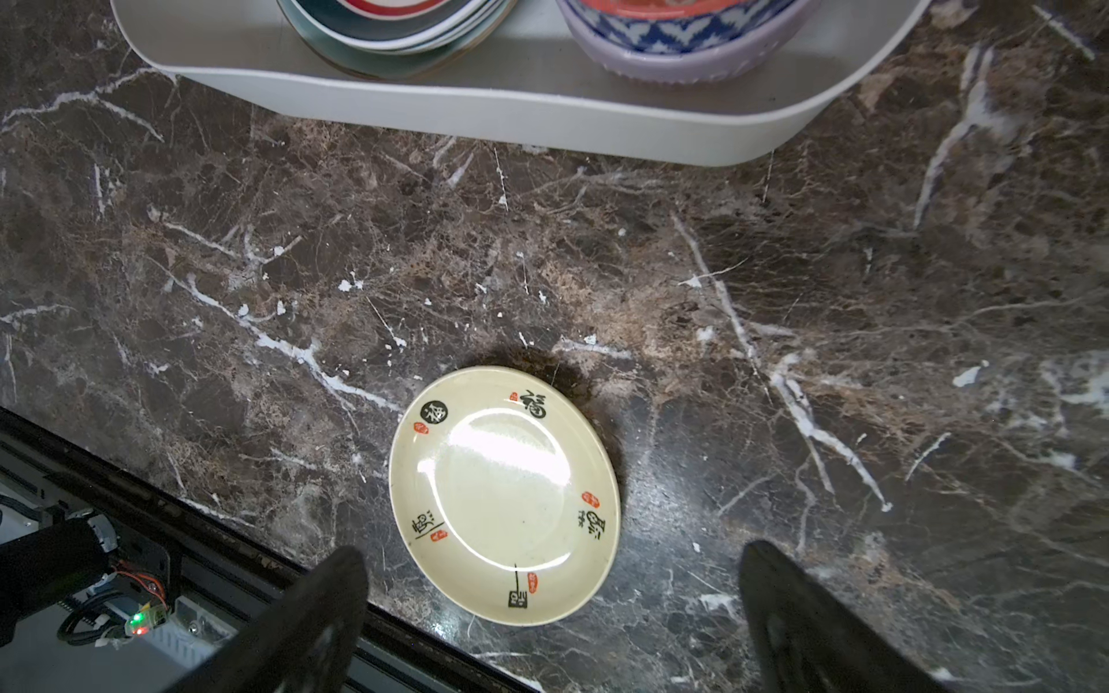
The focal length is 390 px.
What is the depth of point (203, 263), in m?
0.31
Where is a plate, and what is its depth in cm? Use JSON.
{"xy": [502, 480], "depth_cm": 24.6}
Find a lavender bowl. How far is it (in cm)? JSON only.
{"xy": [714, 63], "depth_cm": 13.6}
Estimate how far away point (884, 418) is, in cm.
18.6
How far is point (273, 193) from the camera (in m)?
0.28
